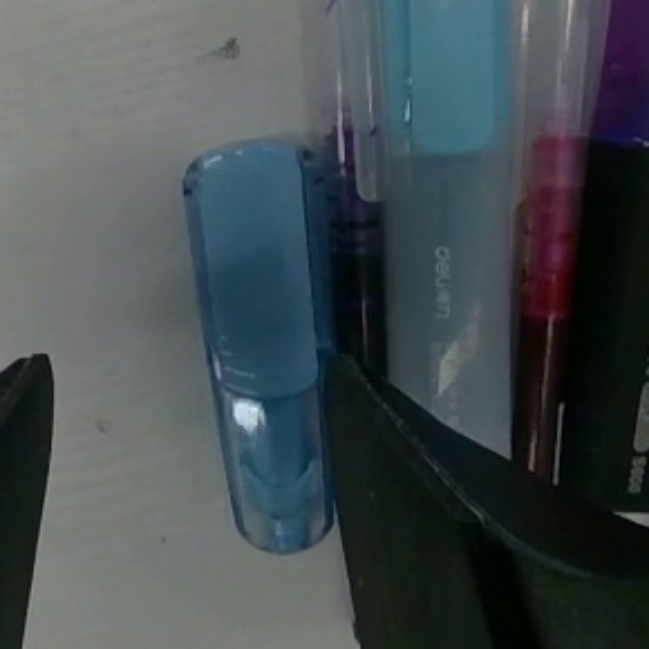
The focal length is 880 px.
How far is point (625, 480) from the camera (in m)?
0.172
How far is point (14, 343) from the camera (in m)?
0.187
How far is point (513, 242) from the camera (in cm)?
17.0
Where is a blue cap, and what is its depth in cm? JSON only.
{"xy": [254, 193], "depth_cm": 16.5}
